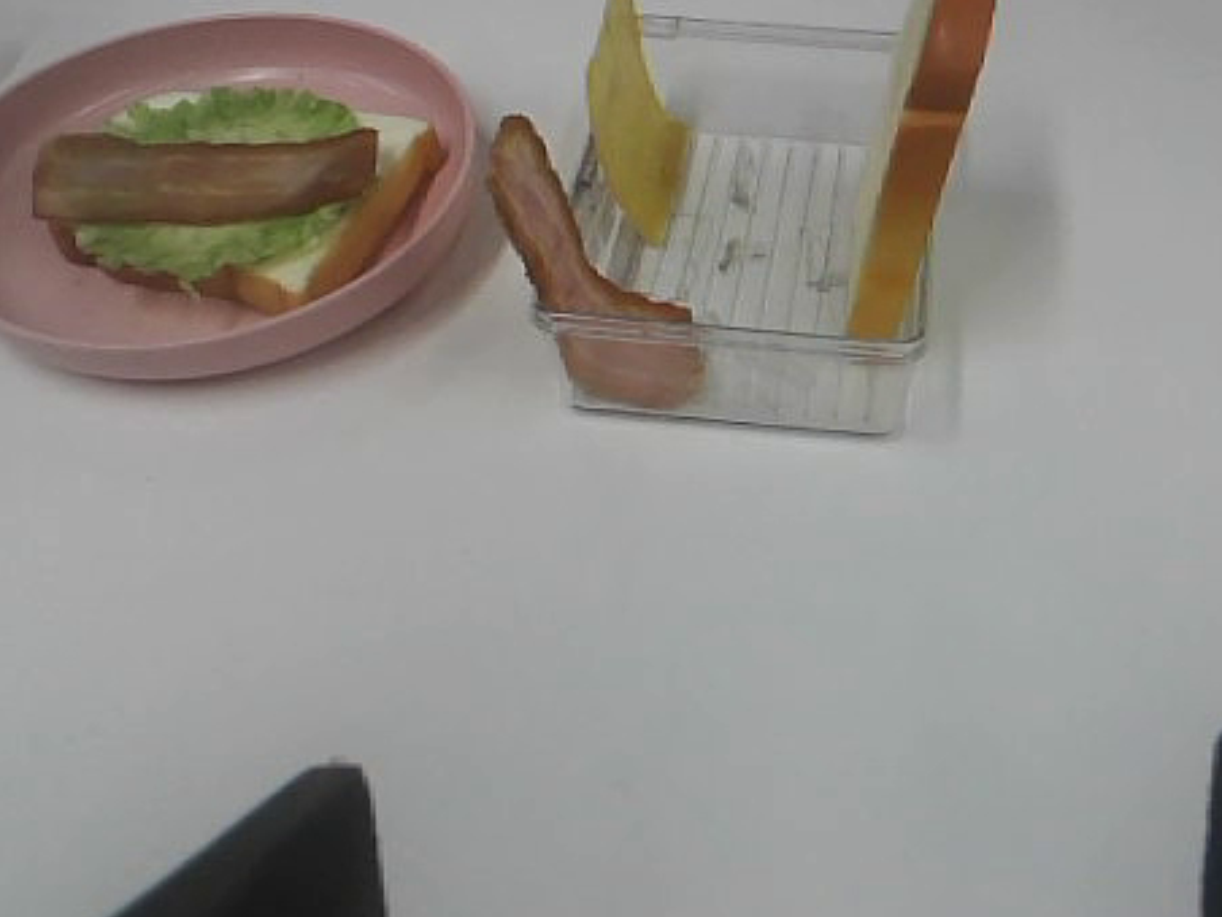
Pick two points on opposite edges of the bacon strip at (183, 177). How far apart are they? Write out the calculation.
Physical size ≈ 12.4 cm
Opposite edges: (33, 179), (371, 176)
Apparent size = sqrt((371 - 33)^2 + (179 - 176)^2) = 338 px
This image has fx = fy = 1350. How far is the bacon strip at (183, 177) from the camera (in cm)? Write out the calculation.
Distance from the camera = focal length * physical size / apparent size = 1350 * 12.4 / 338 = 49.5 cm
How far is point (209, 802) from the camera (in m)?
0.38
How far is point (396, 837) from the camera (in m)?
0.38
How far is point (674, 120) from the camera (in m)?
0.57
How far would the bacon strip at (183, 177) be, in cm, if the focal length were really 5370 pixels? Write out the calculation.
Distance from the camera = focal length * physical size / apparent size = 5370 * 12.4 / 338 = 197.0 cm
